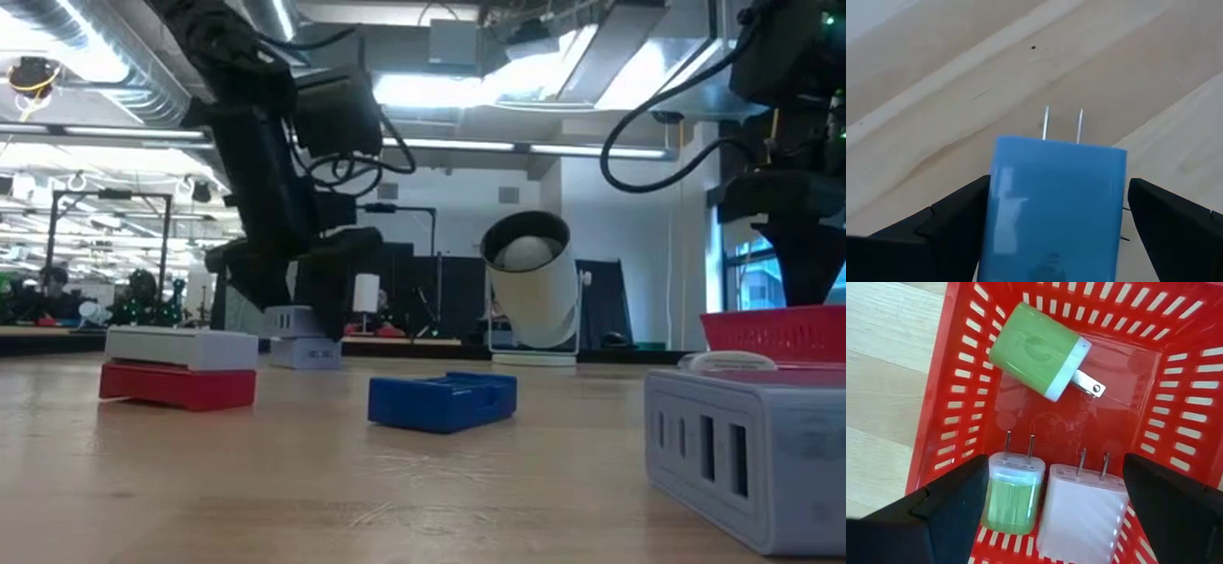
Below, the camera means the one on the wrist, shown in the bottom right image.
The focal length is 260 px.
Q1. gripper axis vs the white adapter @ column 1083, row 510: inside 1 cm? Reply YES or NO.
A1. NO

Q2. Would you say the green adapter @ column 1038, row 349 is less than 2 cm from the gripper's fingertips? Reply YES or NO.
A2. NO

